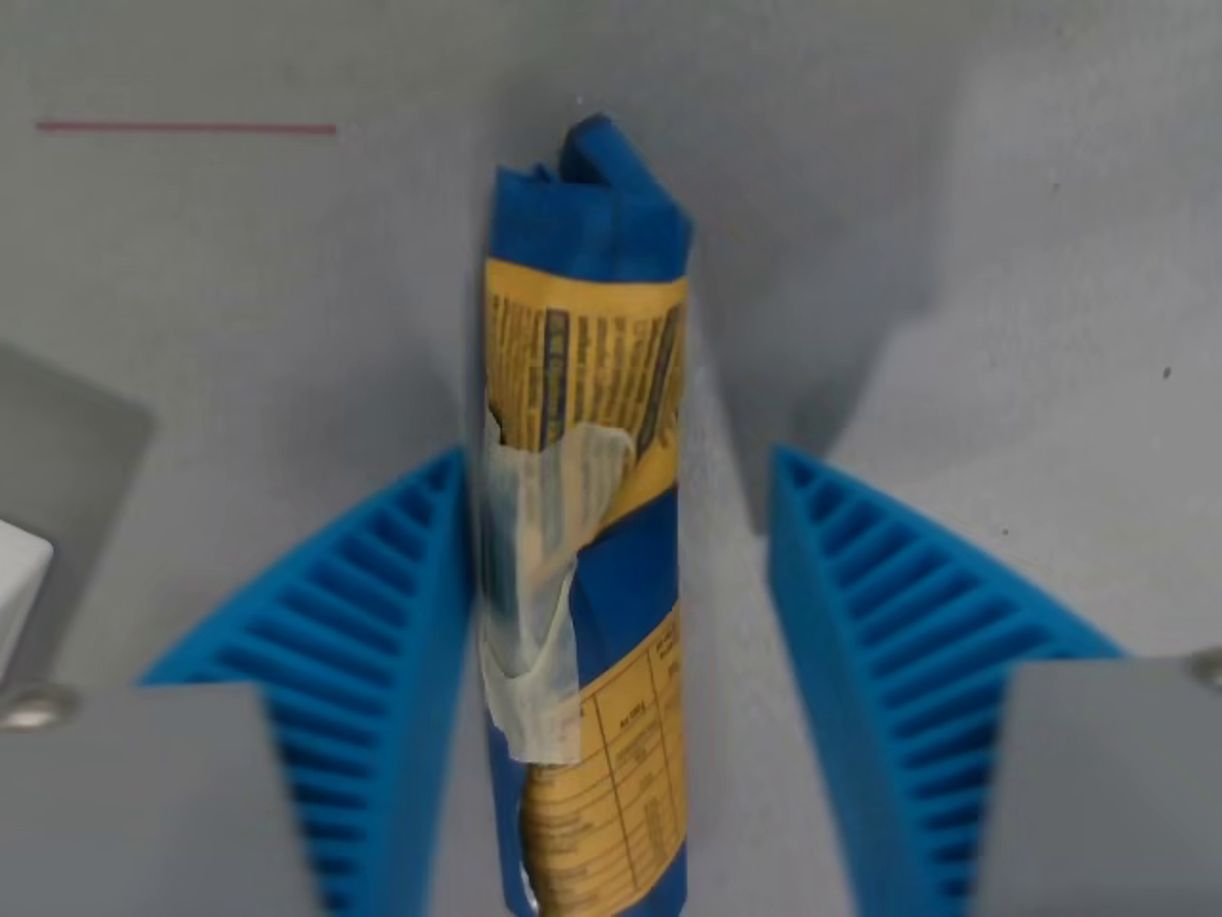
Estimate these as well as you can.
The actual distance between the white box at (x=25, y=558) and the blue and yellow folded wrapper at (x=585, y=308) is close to 0.12 m.
